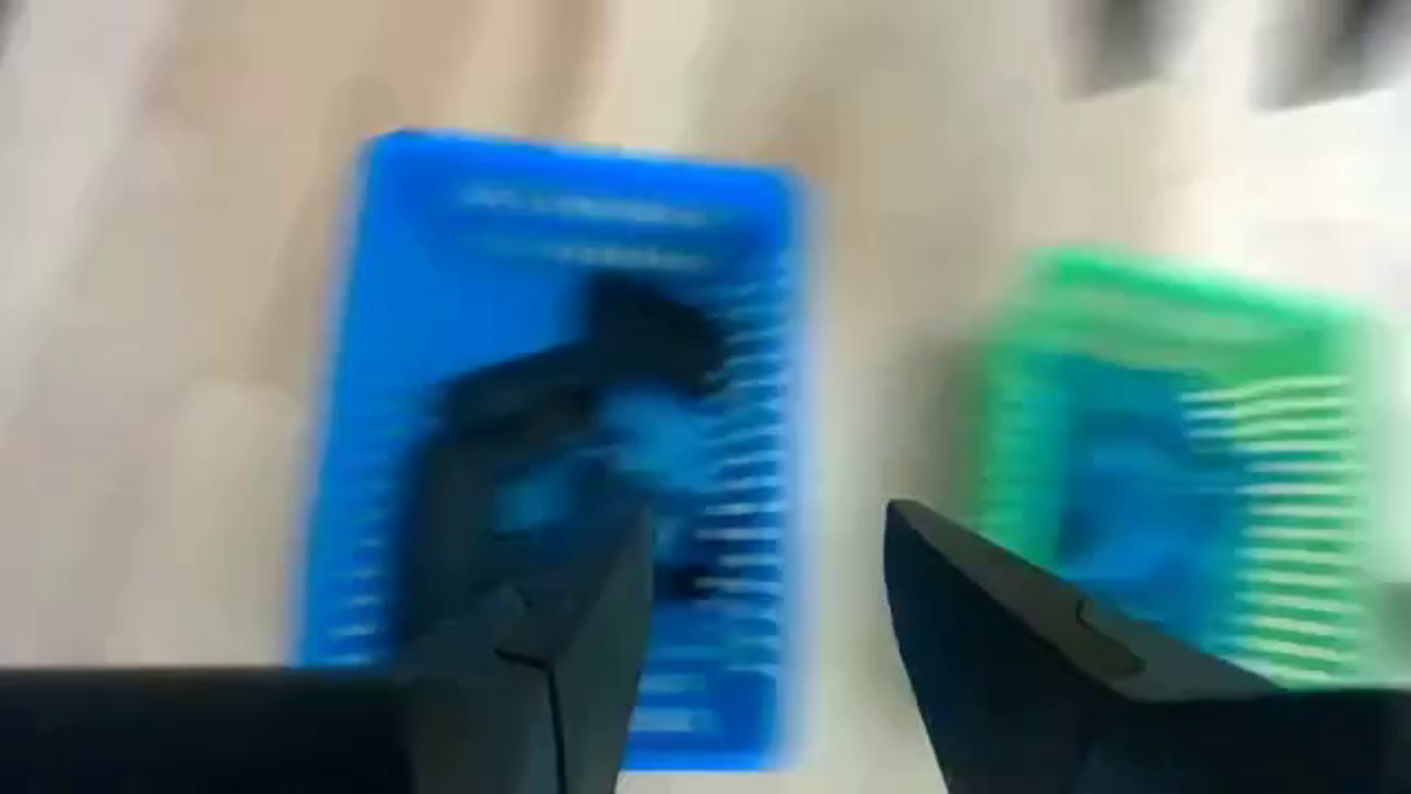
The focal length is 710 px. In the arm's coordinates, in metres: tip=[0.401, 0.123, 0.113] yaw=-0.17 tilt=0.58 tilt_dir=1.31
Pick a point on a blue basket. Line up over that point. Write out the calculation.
Blue basket: pixel (497, 217)
Where the gripper would land: (720, 533)
Offset right in the image ≈ -0.067 m
Offset up in the image ≈ 0.090 m
Image right, in the arm's axes = (cos(yaw), sin(yaw)) = (cos(-0.17), sin(-0.17)) = (0.986, -0.169)
Image up, in the arm's axes = (-sin(yaw), cos(yaw)) = (0.169, 0.986)
Move = offset right · image right + offset up · image up = -0.067 · (0.986, -0.169) + 0.090 · (0.169, 0.986) = (-0.051, 0.100) m
Target = tip + move = (0.401, 0.123) + (-0.051, 0.100) = (0.350, 0.223) m
Length of the move = √((-0.051)² + 0.100²) = 0.112 m
Lined up before the move (within 0.02 m)? 0.112 ≥ 0.02, so no
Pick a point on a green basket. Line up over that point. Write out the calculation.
Green basket: pixel (1110, 307)
Where the gripper would land: (720, 533)
Offset right in the image ≈ 0.122 m
Offset up in the image ≈ 0.071 m
Image right, in the arm's axes = (cos(yaw), sin(yaw)) = (cos(-0.17), sin(-0.17)) = (0.986, -0.169)
Image up, in the arm's axes = (-sin(yaw), cos(yaw)) = (0.169, 0.986)
Move = offset right · image right + offset up · image up = 0.122 · (0.986, -0.169) + 0.071 · (0.169, 0.986) = (0.132, 0.049) m
Target = tip + move = (0.401, 0.123) + (0.132, 0.049) = (0.533, 0.172) m
Length of the move = √(0.132² + 0.049²) = 0.141 m
Lined up before the move (within 0.02 m)? 0.141 ≥ 0.02, so no
